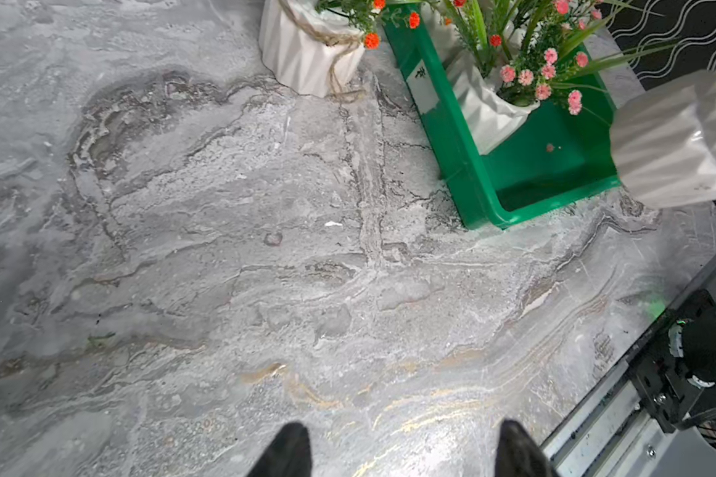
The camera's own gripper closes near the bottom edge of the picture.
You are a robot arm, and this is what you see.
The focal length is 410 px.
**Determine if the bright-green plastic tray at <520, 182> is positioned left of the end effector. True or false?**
False.

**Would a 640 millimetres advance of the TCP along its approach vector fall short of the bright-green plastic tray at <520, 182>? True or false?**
False.

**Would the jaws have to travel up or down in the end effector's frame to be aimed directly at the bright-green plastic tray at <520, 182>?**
Shift down.

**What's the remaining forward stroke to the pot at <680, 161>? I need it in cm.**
22.0 centimetres along the approach axis.

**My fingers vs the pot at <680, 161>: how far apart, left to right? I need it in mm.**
That's 199 millimetres right.

